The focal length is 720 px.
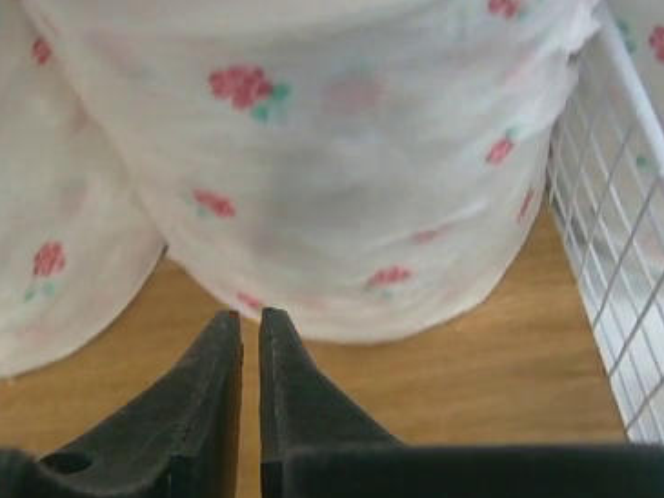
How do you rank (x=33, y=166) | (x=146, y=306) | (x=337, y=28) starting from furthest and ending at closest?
(x=146, y=306) > (x=33, y=166) > (x=337, y=28)

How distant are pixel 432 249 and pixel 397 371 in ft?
0.158

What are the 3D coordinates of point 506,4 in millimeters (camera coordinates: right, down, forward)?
(24, -34, 100)

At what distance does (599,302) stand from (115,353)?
137 millimetres

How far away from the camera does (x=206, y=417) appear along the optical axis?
0.088m

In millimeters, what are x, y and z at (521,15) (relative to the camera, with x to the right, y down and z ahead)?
(27, -34, 104)

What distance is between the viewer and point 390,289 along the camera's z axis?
163mm

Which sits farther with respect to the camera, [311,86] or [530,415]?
[530,415]

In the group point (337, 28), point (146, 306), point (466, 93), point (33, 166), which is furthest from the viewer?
point (146, 306)

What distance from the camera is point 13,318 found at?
0.179 metres

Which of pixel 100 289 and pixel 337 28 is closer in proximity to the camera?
pixel 337 28

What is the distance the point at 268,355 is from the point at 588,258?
0.127 metres

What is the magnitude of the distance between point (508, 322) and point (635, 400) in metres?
0.038

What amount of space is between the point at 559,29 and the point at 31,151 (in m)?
0.108

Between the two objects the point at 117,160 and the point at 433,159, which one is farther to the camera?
the point at 117,160

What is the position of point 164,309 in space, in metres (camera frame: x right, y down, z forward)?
(-0.049, 0.018, 0.205)

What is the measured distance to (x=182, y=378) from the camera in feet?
0.337

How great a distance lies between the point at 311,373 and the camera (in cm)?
10.5

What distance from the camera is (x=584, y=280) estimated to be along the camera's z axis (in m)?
0.206

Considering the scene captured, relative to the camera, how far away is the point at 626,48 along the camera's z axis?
158 millimetres

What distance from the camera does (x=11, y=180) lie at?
0.150m

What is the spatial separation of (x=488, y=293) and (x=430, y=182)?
2.79 inches

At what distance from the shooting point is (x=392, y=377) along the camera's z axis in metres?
0.188
